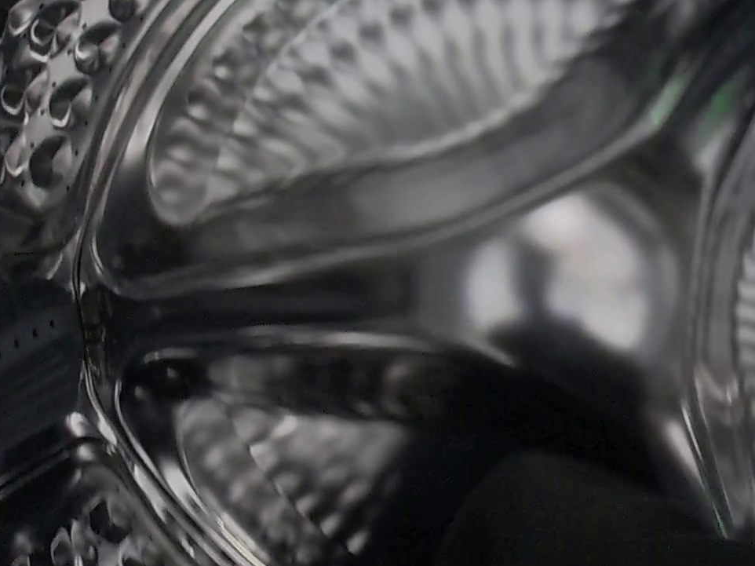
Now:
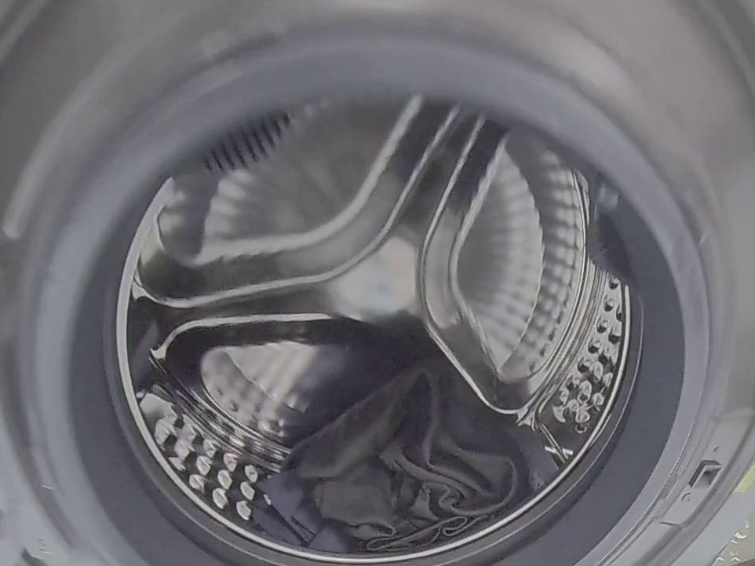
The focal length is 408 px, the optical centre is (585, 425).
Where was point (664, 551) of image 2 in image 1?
out of view
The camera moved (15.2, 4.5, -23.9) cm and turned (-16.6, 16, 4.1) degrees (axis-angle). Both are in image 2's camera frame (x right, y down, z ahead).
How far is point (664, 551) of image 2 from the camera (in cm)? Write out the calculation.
In image 1: out of view, so can't triangulate
Depth by eye ≈ 30.9 cm
